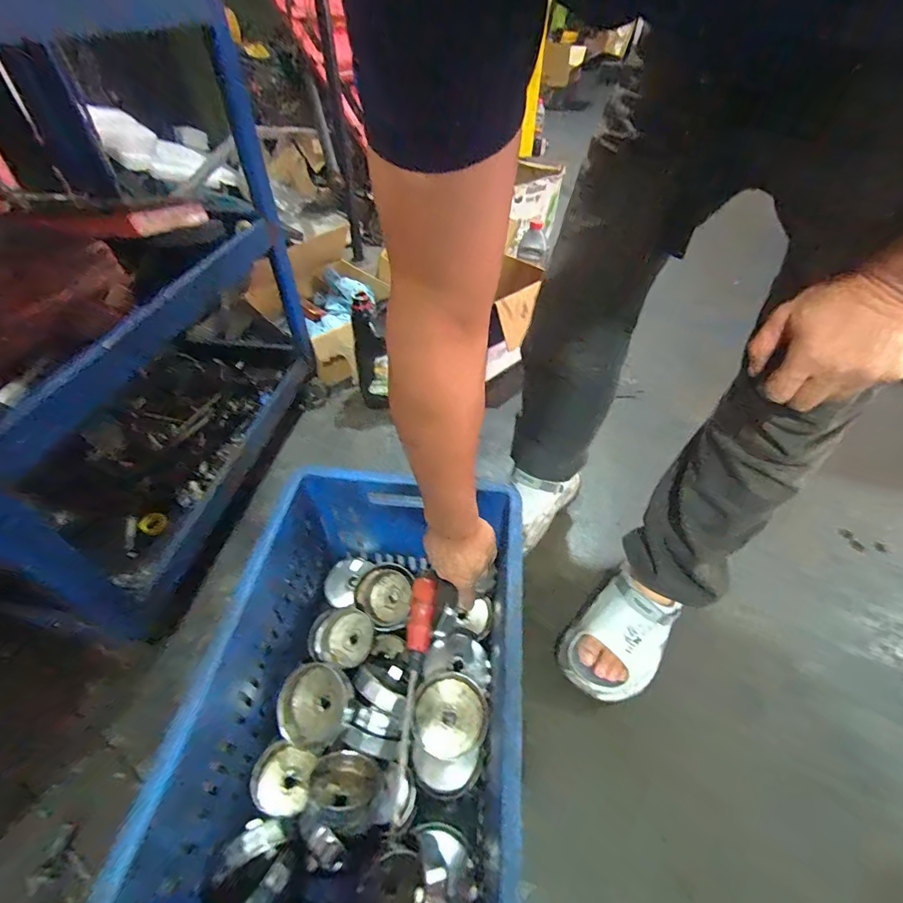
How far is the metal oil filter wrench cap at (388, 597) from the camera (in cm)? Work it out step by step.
Opposite edges: (384, 564), (384, 630)
Real size across the view ≈ 10.4 cm
Apparent size = 630 - 564 = 66 px
Focal length ≈ 440 px
Distance from the camera = focal length * real size / apparent size = 440 * 10.4 / 66 = 69.3 cm
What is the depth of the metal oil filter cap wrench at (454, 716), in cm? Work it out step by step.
Opposite edges: (450, 671), (450, 761)
Real size across the view ≈ 11.6 cm
Apparent size = 761 - 671 = 90 px
Distance from the camera = focal length * real size / apparent size = 440 * 11.6 / 90 = 56.7 cm
